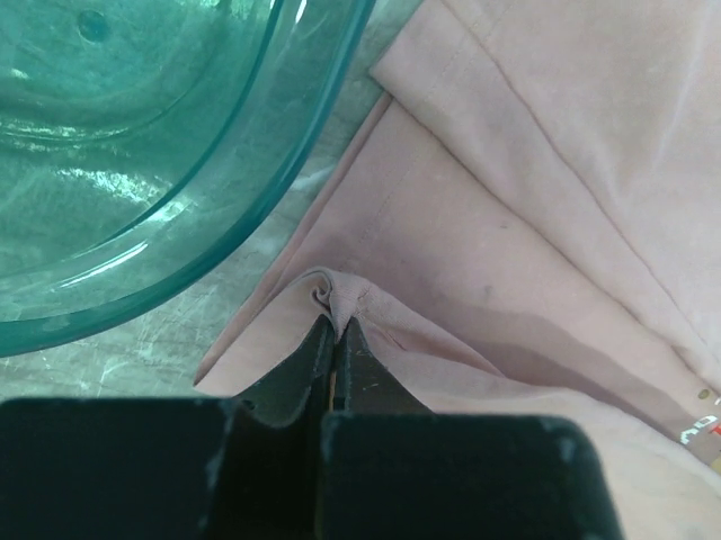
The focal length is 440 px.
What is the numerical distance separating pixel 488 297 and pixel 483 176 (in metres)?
0.06

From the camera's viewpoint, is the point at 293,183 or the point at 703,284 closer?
the point at 293,183

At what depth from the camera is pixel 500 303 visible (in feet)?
0.66

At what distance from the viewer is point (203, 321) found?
181 millimetres

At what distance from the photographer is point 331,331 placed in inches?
5.01

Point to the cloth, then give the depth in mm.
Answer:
[473, 225], 184 mm

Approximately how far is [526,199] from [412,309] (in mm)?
66

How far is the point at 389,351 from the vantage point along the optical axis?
0.18m

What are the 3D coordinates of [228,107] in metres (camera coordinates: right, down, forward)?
(-0.044, -0.056, 0.148)

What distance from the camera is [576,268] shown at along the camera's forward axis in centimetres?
20.3

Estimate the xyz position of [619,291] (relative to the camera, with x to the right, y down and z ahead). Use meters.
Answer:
(0.125, 0.009, 0.210)

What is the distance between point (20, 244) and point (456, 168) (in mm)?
161

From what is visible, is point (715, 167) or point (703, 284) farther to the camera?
point (703, 284)

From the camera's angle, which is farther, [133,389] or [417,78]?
[133,389]

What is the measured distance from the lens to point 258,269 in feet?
0.58

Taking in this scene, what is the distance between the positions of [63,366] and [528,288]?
20.2 centimetres

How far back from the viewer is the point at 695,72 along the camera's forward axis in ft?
0.58

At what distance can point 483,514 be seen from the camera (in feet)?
0.10
